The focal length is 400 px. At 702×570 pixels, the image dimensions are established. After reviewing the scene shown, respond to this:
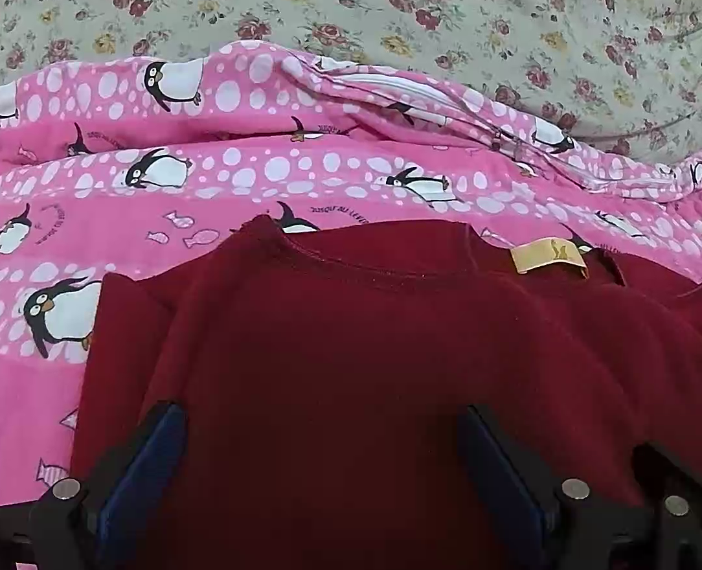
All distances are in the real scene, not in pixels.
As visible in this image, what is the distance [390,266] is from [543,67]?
0.964 feet

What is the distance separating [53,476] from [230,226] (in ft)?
0.51

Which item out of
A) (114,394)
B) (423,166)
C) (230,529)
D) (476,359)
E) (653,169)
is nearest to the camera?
(230,529)

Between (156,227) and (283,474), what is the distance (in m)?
0.16

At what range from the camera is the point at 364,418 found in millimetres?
110

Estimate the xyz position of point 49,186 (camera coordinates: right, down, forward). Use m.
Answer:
(-0.229, -0.079, 0.234)

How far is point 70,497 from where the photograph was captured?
0.06 m

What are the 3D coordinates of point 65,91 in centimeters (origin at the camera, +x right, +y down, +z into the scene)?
(-23.3, -16.6, 23.8)

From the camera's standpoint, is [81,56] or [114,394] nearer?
[114,394]

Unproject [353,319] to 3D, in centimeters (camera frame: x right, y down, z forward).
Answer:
(0.1, 1.2, 13.4)

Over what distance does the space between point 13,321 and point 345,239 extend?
16.0 centimetres

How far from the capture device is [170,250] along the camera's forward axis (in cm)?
18.7

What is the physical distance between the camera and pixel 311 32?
27.4 centimetres

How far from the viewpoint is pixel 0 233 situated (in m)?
0.18

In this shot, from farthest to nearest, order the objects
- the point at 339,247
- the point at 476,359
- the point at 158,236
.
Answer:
the point at 158,236
the point at 339,247
the point at 476,359

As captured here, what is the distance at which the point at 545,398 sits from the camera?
0.376ft

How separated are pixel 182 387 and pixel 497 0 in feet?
1.36

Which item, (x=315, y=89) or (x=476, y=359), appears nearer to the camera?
(x=476, y=359)

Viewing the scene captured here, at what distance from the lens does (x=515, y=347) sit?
5.02 inches

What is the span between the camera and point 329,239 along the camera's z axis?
6.83 inches

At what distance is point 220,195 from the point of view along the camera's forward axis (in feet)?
0.78

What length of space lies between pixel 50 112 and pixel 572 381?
39.6 centimetres

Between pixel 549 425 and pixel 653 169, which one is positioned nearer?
pixel 549 425
